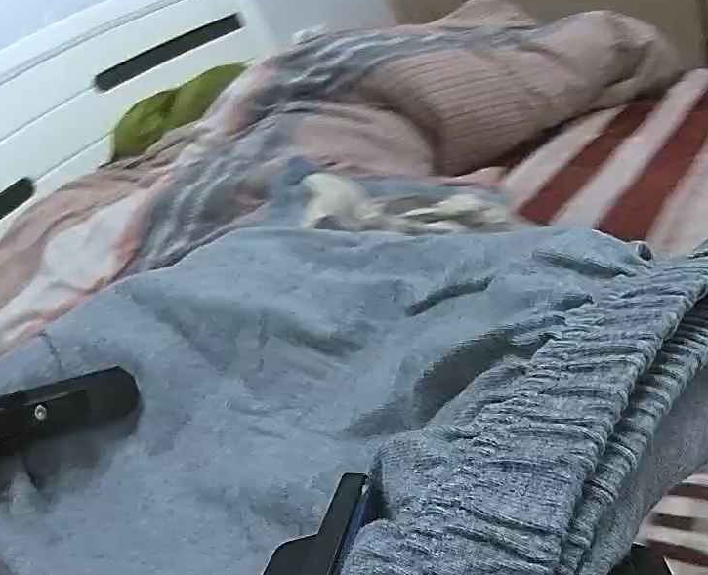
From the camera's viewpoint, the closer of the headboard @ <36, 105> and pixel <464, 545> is pixel <464, 545>.
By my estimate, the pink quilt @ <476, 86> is 86.8 centimeters from the camera.
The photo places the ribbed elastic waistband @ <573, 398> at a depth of 9.1 centimeters.
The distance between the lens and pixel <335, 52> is 90.3 centimeters.
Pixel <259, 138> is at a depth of 92.7 centimeters.
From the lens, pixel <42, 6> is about 140.6 centimeters away.
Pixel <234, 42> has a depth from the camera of 172.5 centimeters.
